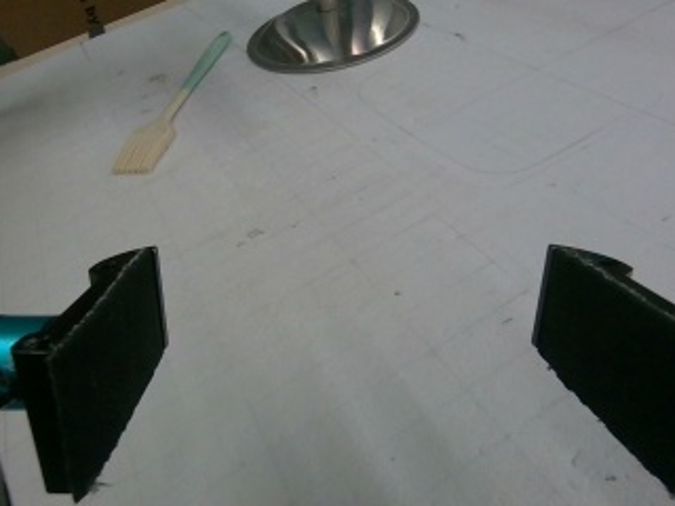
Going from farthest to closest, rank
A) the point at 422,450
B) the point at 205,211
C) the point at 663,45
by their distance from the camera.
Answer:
the point at 663,45, the point at 205,211, the point at 422,450

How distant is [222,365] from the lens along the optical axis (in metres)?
0.188

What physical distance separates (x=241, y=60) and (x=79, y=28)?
1658 mm

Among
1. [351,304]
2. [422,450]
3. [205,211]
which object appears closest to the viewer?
[422,450]

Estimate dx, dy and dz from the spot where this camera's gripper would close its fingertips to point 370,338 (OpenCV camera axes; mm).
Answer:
(13, 28, 75)

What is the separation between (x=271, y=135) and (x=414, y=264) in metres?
0.145

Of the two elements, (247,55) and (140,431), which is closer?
(140,431)

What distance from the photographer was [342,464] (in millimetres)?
156

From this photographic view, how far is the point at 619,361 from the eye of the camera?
0.233ft

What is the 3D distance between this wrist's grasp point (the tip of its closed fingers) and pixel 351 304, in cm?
8.9

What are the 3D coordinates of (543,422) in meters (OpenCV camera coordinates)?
(0.068, 0.056, 0.157)

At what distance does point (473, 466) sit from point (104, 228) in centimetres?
22.8

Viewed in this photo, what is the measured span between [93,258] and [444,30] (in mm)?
301

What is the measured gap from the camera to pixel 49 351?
0.195ft

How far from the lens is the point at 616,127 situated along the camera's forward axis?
0.253m

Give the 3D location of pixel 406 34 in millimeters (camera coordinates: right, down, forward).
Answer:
(53, -170, 361)

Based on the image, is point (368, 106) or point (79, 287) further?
point (368, 106)

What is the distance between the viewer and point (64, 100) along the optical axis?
0.394 metres

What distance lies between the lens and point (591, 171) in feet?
0.765

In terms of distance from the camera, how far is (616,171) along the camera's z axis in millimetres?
231

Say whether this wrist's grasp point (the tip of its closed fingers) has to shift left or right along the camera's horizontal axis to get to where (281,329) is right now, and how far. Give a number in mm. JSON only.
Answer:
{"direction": "left", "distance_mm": 24}

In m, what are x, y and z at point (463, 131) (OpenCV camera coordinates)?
(0.072, -0.070, 0.271)

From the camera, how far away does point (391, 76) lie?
1.069 feet

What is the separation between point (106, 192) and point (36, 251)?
0.182 feet

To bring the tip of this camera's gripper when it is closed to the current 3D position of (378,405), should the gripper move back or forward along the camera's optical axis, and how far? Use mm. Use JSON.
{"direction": "forward", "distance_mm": 55}

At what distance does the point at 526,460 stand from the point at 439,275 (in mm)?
80
